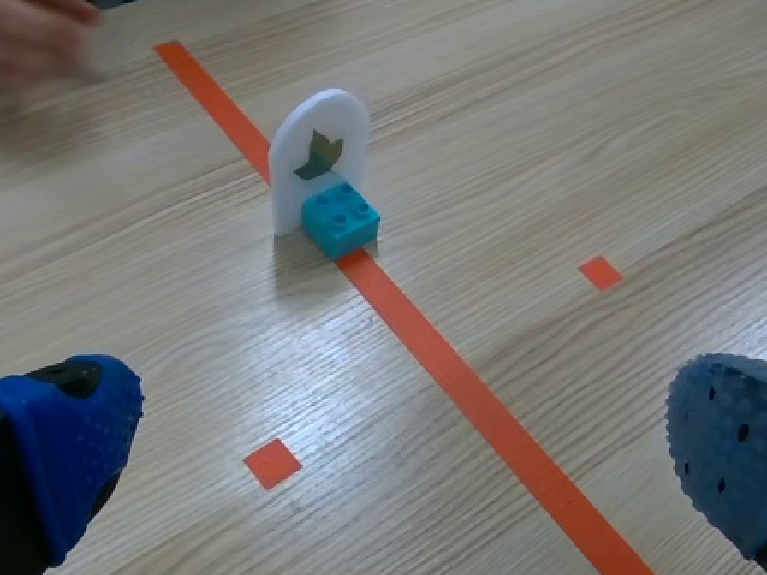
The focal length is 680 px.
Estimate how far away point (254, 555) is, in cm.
29.0
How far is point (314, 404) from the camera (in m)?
0.327
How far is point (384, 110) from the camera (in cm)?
43.6
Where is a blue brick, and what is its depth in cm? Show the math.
Position in the image: (339, 219)
Endpoints: (325, 190), (356, 248)
Size in the image = sqrt((356 - 325)^2 + (248 - 190)^2) = 66 px
Physical size ≈ 3.6 cm
Distance = focal length * physical size / size in the image = 680 * 3.6 / 66 = 37.1 cm
